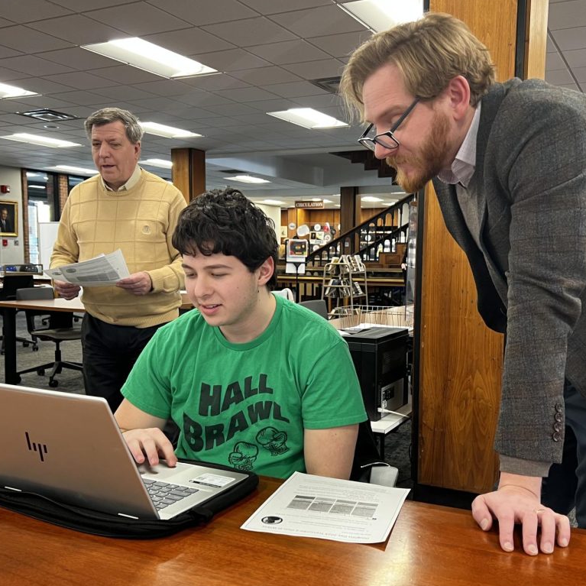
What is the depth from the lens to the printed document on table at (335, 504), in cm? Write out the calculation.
Opposite edges: (240, 527), (408, 489)
Real size parallel to the image plane ≈ 25.6 cm
Size in the image = √((408 − 240)² + (527 − 489)²) = 172 px
Focal length ≈ 670 px
Distance = focal length × real size ÷ size in the image = 670 × 25.6 ÷ 172 = 99.7 cm
